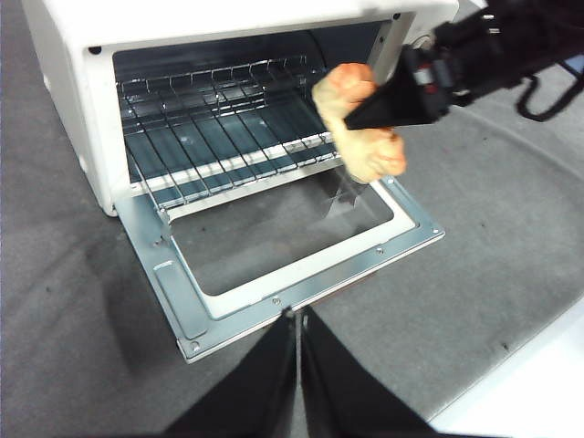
Input: Judge whether the open door at (292, 284) lies more than 56 centimetres away from the camera. Answer yes or no.
Output: no
Input: How far off is the spot at (259, 215) from whoever took this picture? [centimetres] No need to be exact.
Output: Looks like 45 centimetres.
Input: am i right that the spot at (283, 203) is further from camera than the spot at (449, 93)
Answer yes or no.
Output: yes
Input: Now find how far the open door at (292, 284) is from the spot at (474, 370). [centimetres] No need to be exact.
Output: 20 centimetres or so.
